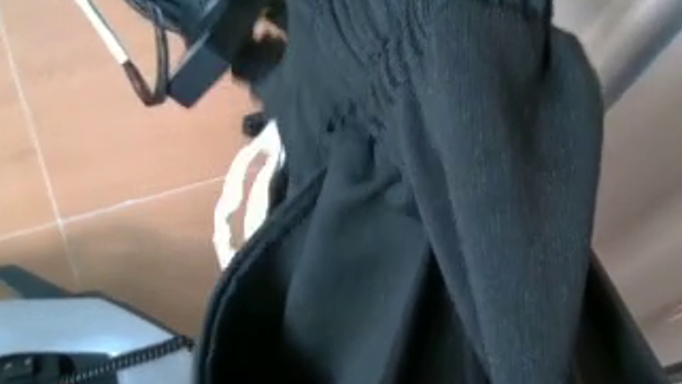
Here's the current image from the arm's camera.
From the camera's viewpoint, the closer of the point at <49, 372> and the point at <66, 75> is the point at <49, 372>.
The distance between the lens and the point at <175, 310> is 1.30 m.
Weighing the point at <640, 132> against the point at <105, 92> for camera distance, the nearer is the point at <640, 132>.
